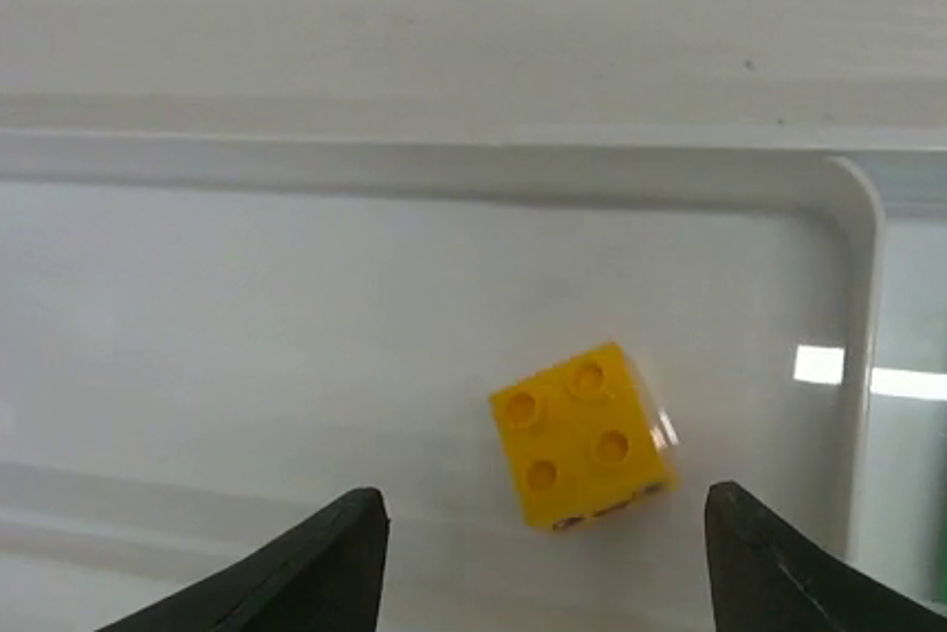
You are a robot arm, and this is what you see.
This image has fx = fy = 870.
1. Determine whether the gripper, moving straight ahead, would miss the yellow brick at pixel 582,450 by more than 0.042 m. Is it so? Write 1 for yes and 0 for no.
0
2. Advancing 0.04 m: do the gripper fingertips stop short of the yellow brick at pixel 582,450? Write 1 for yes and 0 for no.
0
